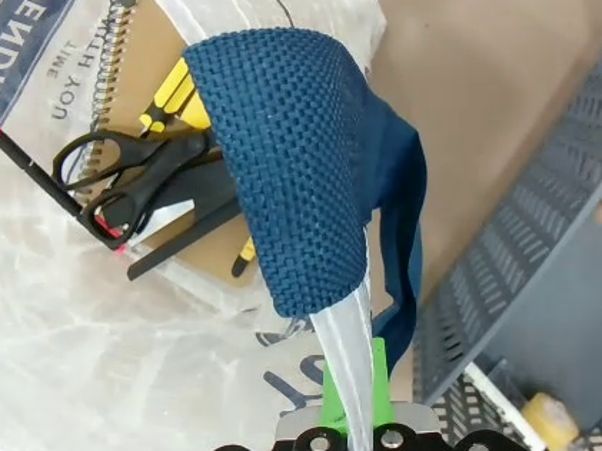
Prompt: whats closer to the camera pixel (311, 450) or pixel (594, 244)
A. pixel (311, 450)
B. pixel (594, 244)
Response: A

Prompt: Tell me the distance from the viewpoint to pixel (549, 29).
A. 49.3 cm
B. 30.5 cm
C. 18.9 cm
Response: B

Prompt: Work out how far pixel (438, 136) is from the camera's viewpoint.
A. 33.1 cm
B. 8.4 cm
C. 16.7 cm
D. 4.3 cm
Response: A

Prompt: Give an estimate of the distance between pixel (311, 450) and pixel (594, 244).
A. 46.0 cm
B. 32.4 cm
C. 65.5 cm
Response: B

